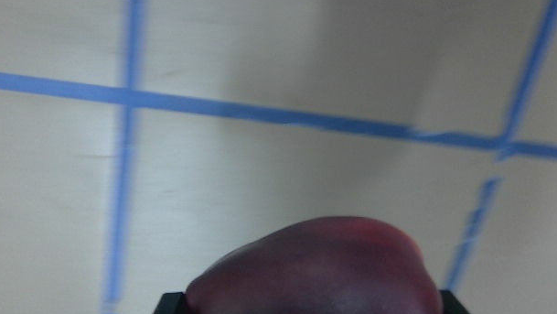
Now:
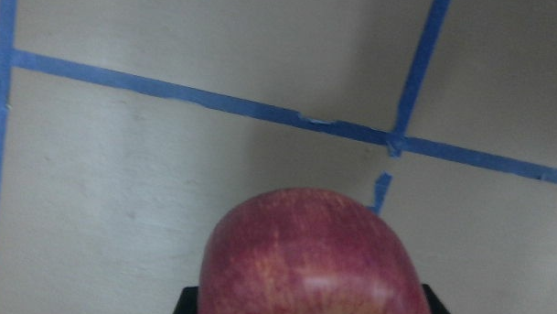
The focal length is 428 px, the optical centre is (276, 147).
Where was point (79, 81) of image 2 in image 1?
[201, 115]
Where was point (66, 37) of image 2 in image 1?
[190, 76]
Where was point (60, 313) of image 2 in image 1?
out of view
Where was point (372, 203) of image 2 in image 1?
[475, 205]
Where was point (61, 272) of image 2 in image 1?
hidden
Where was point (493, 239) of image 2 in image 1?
out of view
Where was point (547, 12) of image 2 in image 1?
out of view
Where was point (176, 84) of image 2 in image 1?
[295, 111]
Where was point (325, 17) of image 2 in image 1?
[439, 36]
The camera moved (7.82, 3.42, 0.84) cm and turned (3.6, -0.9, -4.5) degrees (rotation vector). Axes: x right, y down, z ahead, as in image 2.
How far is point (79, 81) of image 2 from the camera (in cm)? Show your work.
In image 1: (201, 115)
Lens distortion: small
Without the rotation = (201, 115) rotated by (-3.6, 0.9, 4.5) degrees = (210, 136)
Parallax in x = 210 - 79 = 131 px
Pixels from centre = 210 - 276 = -66 px
Depth = (focal length × move right - pixels from centre × move ahead) / parallax = (428 × 7.82 - (-66) × 0.84) / 131 = (3346.96 - (-55.44)) / 131 = 3402.4 / 131 = 26.0 cm
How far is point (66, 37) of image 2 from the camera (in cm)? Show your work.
In image 1: (190, 76)
Lens distortion: small
Without the rotation = (190, 76) rotated by (-3.6, 0.9, 4.5) degrees = (202, 97)
Parallax in x = 202 - 66 = 136 px
Pixels from centre = 202 - 276 = -74 px
Depth = (focal length × move right - pixels from centre × move ahead) / parallax = (428 × 7.82 - (-74) × 0.84) / 136 = (3346.96 - (-62.16)) / 136 = 3409.12 / 136 = 25.1 cm
